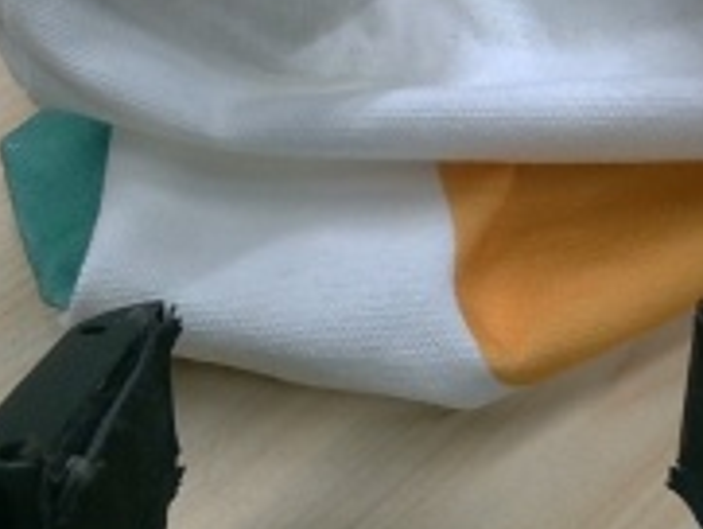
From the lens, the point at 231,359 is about thirteen centimetres away.
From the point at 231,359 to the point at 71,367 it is five centimetres.
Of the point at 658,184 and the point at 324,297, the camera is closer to the point at 324,297.
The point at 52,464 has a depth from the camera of seven centimetres.
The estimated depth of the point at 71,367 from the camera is eight centimetres.
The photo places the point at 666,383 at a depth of fifteen centimetres.
